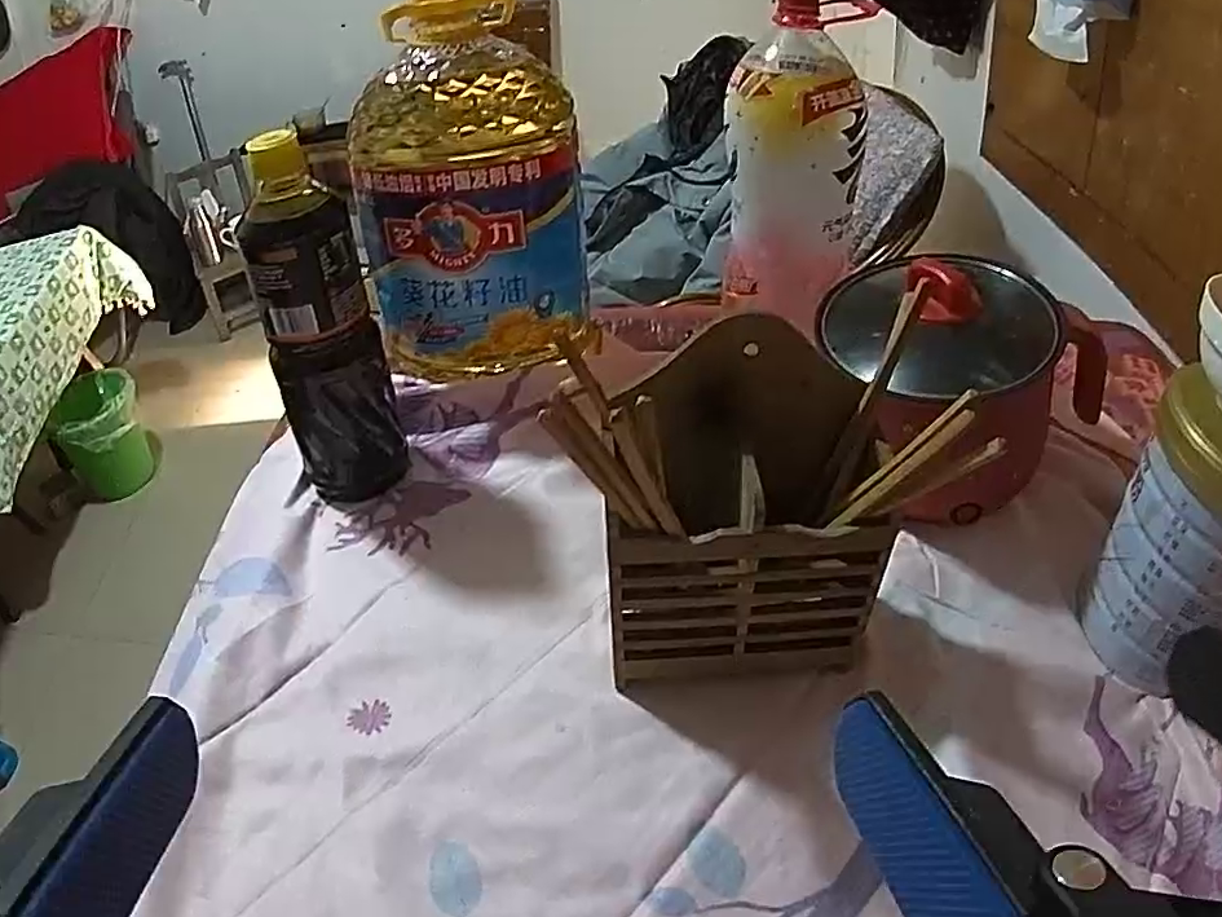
Operator: Viewed in portrait after an anticlockwise quarter-turn, does the dark bottle located at (331, 374) lie toward the top or bottom?
Options: top | bottom
Robot: bottom
Operator: In standard image coordinates, is the x value of the green bucket located at (95, 426) less than half the image width?
Options: no | yes
Robot: yes
Operator: Sliding the camera sideways to centre the green bucket located at (95, 426), which way should it move, right or left?
Options: left | right
Robot: left
Operator: Suppose the image is cut in two down the middle and only the right piece is saved. Is the dark bottle located at (331, 374) in the saved piece?
Options: no | yes
Robot: no
